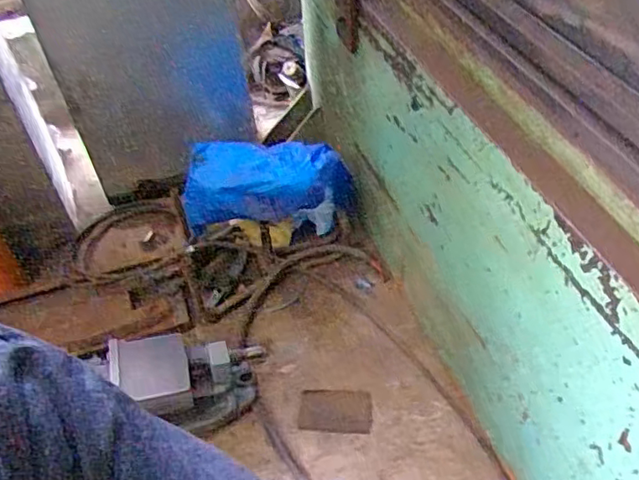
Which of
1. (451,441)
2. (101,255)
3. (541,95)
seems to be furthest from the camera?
(101,255)

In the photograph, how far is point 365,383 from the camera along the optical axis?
3.293ft

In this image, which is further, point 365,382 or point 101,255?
point 101,255

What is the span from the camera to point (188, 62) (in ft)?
3.779

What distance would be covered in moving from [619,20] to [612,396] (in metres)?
0.346

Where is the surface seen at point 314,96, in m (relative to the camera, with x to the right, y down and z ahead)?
(-0.012, -0.322, 1.318)

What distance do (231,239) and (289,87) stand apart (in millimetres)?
478

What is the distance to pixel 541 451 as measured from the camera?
736mm

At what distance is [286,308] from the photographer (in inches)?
43.91

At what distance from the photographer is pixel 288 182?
1044 mm

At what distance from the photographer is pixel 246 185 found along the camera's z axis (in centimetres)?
105.5

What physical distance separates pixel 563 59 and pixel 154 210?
0.935m

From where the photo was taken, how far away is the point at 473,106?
0.735 metres

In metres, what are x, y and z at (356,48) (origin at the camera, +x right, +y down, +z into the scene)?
(0.064, -0.329, 1.003)

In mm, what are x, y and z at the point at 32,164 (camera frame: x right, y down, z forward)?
(-563, -147, 1146)

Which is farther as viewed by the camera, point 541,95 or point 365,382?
point 365,382

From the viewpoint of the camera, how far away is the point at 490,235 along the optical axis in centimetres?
70.6

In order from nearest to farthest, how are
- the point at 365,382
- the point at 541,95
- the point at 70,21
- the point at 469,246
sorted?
the point at 541,95
the point at 469,246
the point at 365,382
the point at 70,21

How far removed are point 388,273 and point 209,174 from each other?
38.5cm

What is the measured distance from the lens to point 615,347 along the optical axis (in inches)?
21.17

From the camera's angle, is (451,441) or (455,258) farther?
(451,441)

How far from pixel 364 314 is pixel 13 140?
2.377 ft

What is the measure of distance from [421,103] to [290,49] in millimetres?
750
